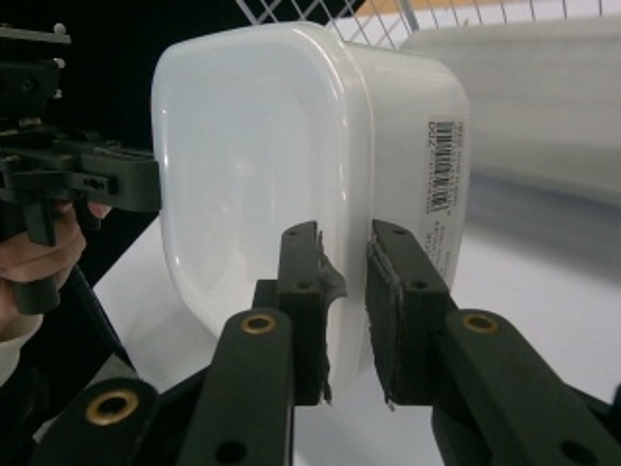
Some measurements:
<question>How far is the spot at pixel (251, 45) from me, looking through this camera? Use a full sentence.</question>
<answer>The z-distance from the camera to the spot at pixel (251, 45) is 11.5 cm.</answer>
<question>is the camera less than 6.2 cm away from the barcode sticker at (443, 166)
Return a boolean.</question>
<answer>False</answer>
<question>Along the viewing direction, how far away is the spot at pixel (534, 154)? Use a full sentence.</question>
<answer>The spot at pixel (534, 154) sits 28.4 cm from the camera.</answer>
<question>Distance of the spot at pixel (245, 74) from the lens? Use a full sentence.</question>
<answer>From the lens, the spot at pixel (245, 74) is about 12.5 cm away.</answer>
